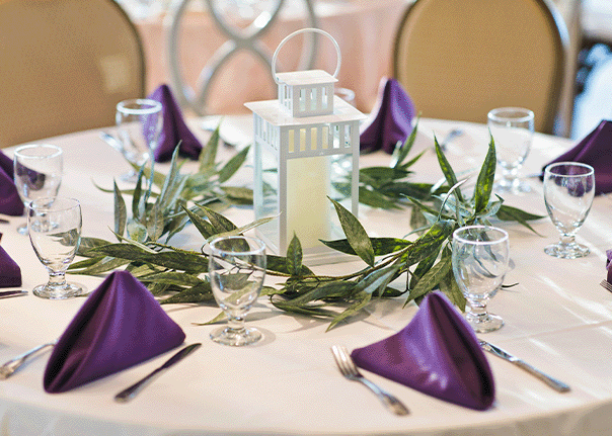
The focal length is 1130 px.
Along its longest axis, the white pillar candle at (308, 198) measures 17cm.
The overall length of the water goblet at (480, 271) works out to 13cm.
In the real world, the longest dimension of the clear glass goblet at (236, 284) is about 13cm.
The span of the water goblet at (480, 271) from edge to edge is 7cm.
In camera coordinates, the purple cloth napkin at (434, 356) has a depth of 131cm.
